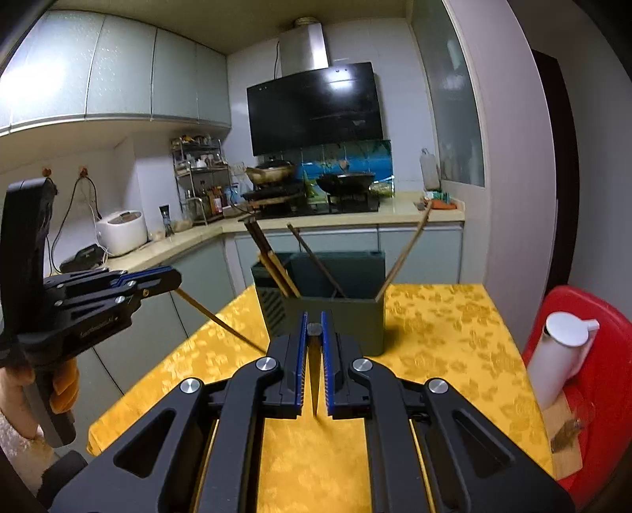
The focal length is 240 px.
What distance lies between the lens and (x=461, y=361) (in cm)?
32.0

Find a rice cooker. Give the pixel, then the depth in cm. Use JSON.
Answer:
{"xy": [122, 233], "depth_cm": 90.7}

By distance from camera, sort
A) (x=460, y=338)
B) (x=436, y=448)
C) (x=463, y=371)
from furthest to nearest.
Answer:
(x=460, y=338) > (x=463, y=371) > (x=436, y=448)

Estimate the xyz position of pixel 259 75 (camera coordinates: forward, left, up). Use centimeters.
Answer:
(139.1, 40.2, 136.1)

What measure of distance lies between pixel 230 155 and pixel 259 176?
626mm

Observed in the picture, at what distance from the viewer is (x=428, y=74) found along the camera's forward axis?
3.454 feet

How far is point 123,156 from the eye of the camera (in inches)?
39.84

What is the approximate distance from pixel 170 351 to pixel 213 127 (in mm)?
1454

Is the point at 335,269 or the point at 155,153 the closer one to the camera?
the point at 335,269

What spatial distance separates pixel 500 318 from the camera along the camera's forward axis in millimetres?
386

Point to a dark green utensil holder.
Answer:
(335, 319)

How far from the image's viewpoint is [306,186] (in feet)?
5.303

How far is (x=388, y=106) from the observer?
127.6 cm

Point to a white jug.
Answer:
(561, 355)

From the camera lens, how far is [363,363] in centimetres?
7.9

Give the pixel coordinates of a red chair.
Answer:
(607, 368)

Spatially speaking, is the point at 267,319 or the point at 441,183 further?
the point at 441,183

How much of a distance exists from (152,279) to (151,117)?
50.66 inches

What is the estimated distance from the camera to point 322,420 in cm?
27.3

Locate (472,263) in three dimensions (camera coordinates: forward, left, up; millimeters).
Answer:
(819, -630, -15)

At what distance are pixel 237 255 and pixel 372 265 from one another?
3.437ft
